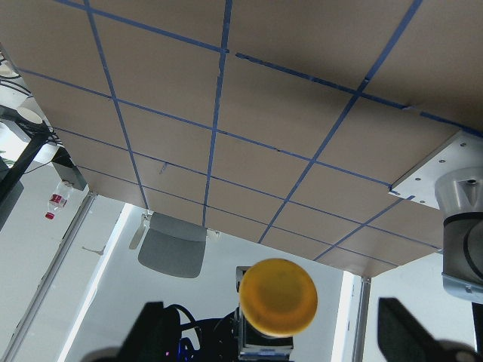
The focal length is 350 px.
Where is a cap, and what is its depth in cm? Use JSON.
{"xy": [278, 295], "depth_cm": 18.2}
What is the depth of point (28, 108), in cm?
101.1
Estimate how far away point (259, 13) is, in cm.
51.5
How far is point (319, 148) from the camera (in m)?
0.77
